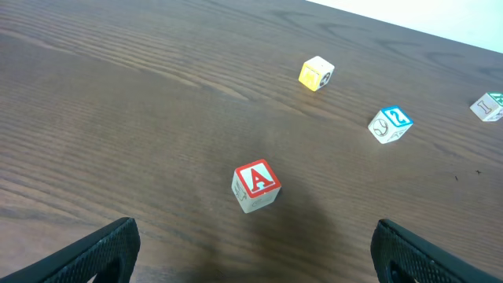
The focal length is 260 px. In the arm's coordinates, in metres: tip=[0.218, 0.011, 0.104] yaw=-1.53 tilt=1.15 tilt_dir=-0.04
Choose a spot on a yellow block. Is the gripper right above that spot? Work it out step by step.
Yellow block: at (310, 78)
Where the gripper would land: below the image
Offset right in the image ≈ 0.093 m
Offset up in the image ≈ 0.244 m
Image right, in the arm's axes = (cos(yaw), sin(yaw)) = (cos(-1.53), sin(-1.53)) = (0.041, -0.999)
Image up, in the arm's axes = (-sin(yaw), cos(yaw)) = (0.999, 0.041)
Move = offset right × image right + offset up × image up = 0.093 × (0.041, -0.999) + 0.244 × (0.999, 0.041) = (0.248, -0.083) m
Target = tip + move = (0.218, 0.011) + (0.248, -0.083) = (0.466, -0.072) m
Length of the move = √(0.248² + (-0.083)²) = 0.262 m
Lined up (within 0.02 m)? 0.262 ≥ 0.02, so no
